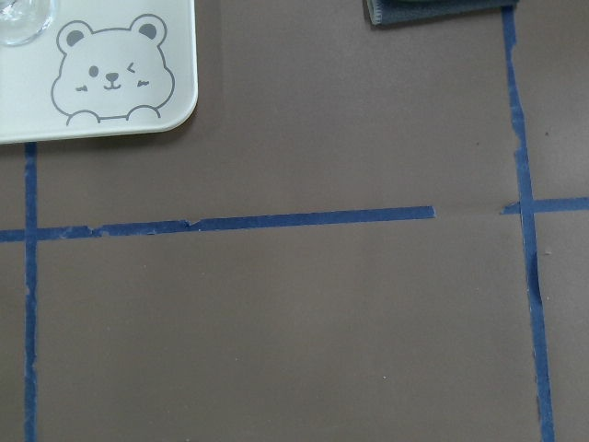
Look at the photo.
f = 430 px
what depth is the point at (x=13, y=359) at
Somewhere near 33.7 cm.

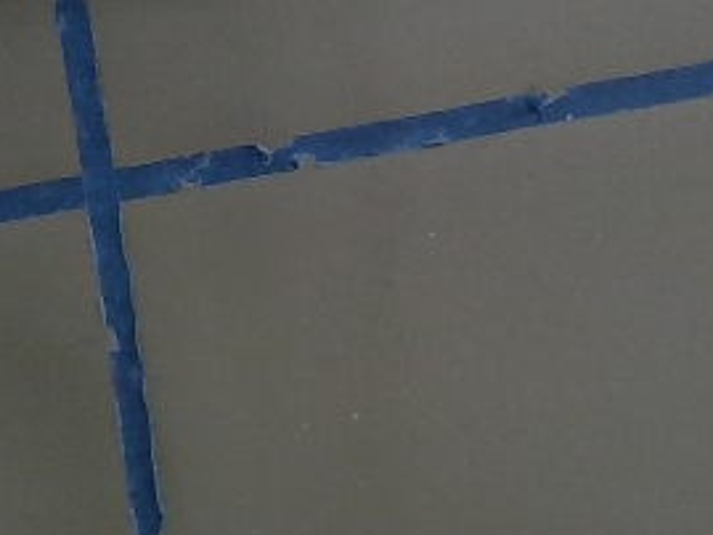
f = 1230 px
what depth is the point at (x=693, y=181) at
Somewhere near 35.3 cm.

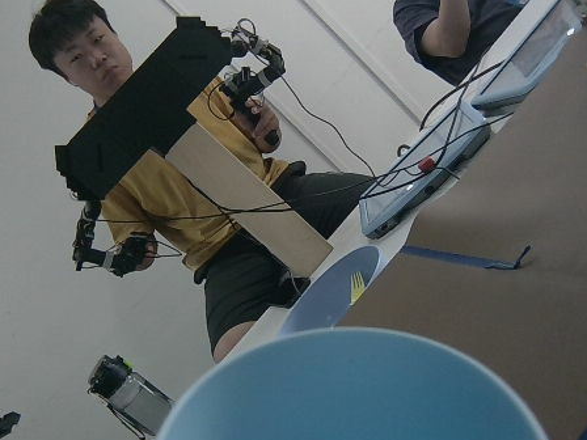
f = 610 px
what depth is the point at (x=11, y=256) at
Somewhere near 235.7 cm.

